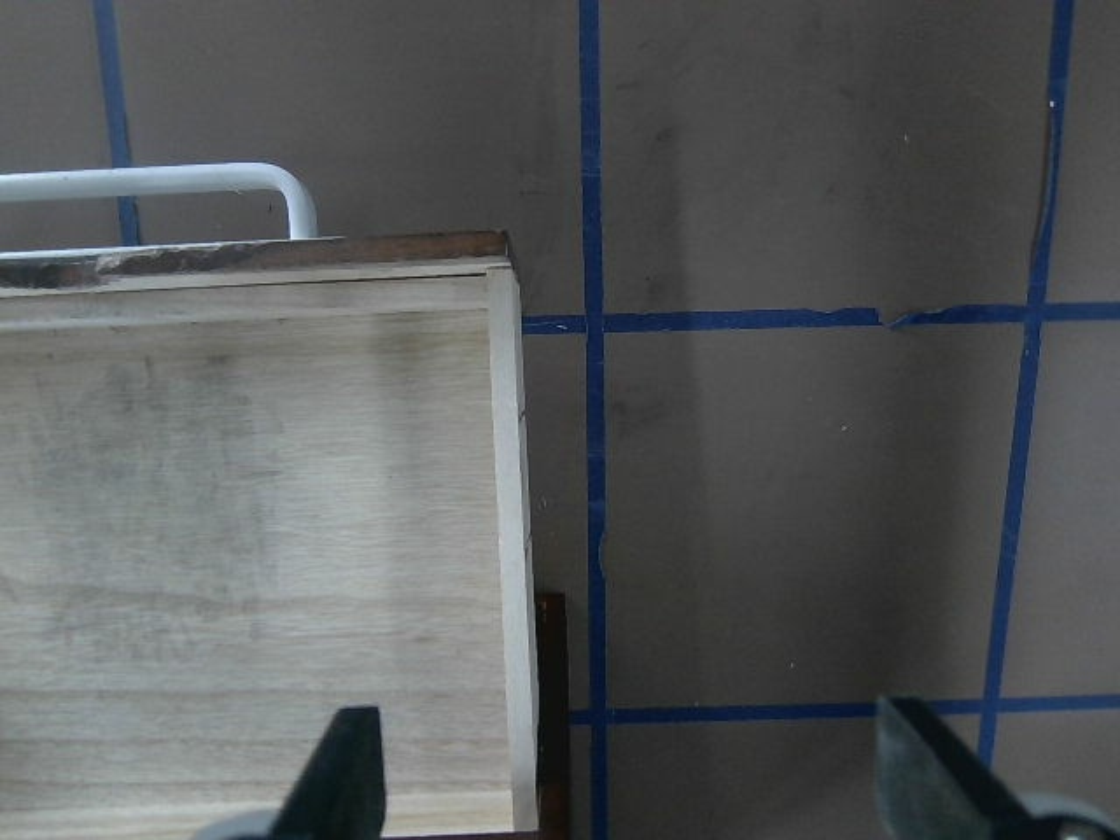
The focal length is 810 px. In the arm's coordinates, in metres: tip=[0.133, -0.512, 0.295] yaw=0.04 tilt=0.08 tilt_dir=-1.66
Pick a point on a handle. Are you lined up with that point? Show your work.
Handle: at (200, 175)
Spot straight below the gripper: (592, 432)
Gap right in the image ≈ -0.147 m
Gap up in the image ≈ 0.126 m
Image right, in the arm's axes = (cos(yaw), sin(yaw)) = (cos(0.04), sin(0.04)) = (0.999, 0.040)
Image up, in the arm's axes = (-sin(yaw), cos(yaw)) = (-0.040, 0.999)
Move = gap right × image right + gap up × image up = -0.147 × (0.999, 0.040) + 0.126 × (-0.040, 0.999) = (-0.152, 0.120) m
Goal = tip + move = (0.133, -0.512) + (-0.152, 0.120) = (-0.019, -0.392) m
Distance to move = √((-0.152)² + 0.120²) = 0.194 m
Lined up (within 0.02 m)? 0.194 ≥ 0.02, so no
